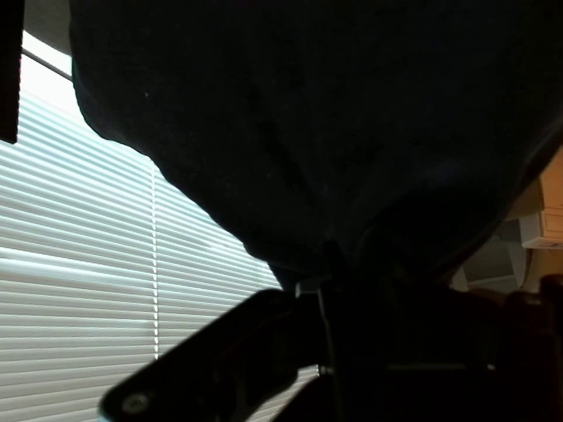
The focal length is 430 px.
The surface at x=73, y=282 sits 849 mm from the camera.
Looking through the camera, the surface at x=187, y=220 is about 1237 mm away.
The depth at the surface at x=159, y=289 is 1071 mm.
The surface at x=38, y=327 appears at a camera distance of 764 mm.
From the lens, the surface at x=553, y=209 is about 2367 mm away.
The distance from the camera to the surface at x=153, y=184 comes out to 1138 mm.
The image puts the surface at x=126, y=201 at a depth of 1034 mm.
